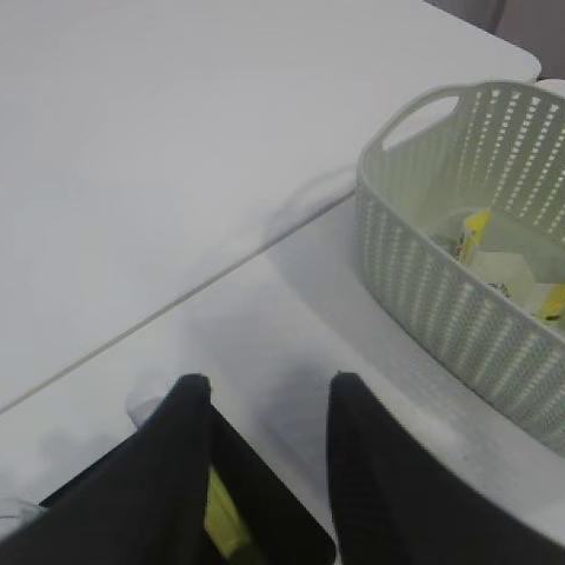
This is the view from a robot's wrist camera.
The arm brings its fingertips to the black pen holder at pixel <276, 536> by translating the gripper 0 centimeters right, 9 centimeters down and 6 centimeters forward.
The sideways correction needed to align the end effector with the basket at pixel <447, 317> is 9 centimeters right.
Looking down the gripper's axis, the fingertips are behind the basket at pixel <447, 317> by 16 centimeters.
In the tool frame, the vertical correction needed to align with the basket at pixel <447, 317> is 6 centimeters down.
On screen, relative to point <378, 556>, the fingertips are higher.
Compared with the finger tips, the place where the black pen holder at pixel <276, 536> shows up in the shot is lower.
